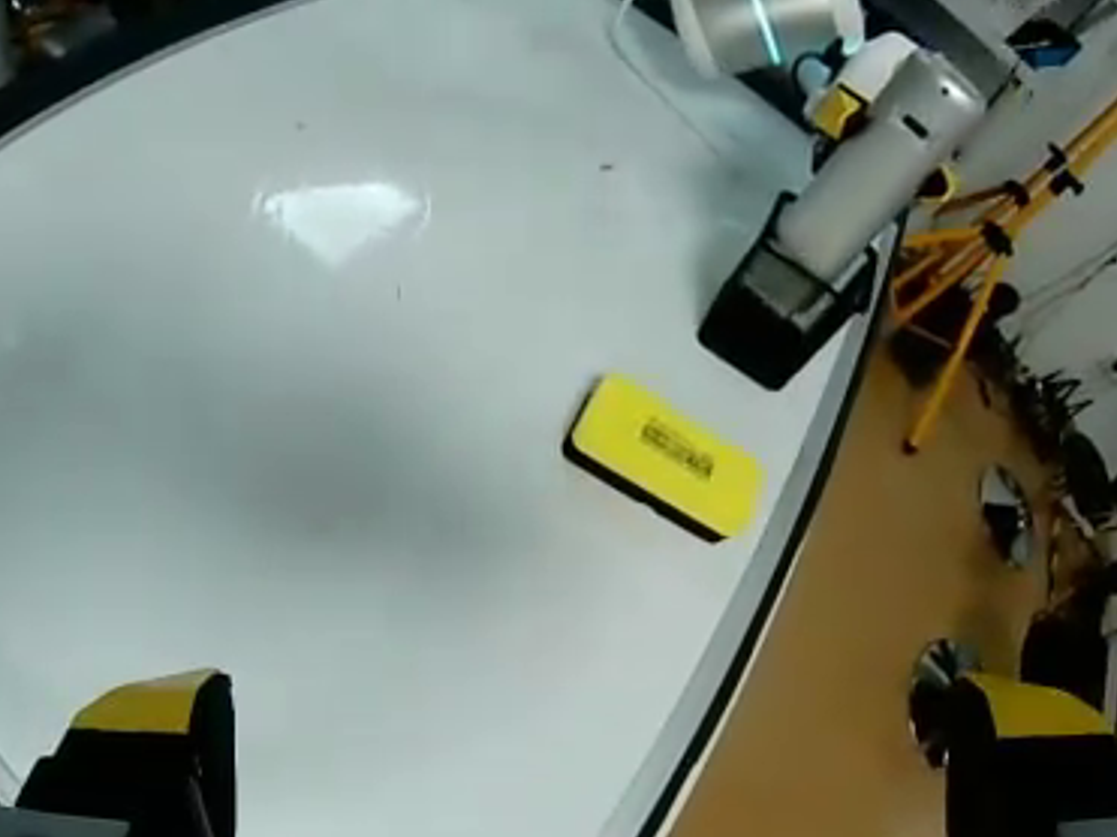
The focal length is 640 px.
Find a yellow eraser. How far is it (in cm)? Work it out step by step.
Pixel: (630, 441)
Endpoints: (584, 410), (752, 511)
Span in the image = √((752 - 584)² + (511 - 410)²) = 196 px
Physical span ≈ 11.0 cm
Depth = focal length × physical span / span in the image = 640 × 11.0 / 196 = 35.9 cm
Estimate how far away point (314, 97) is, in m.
0.39
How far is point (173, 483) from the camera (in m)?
0.25
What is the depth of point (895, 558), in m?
1.52
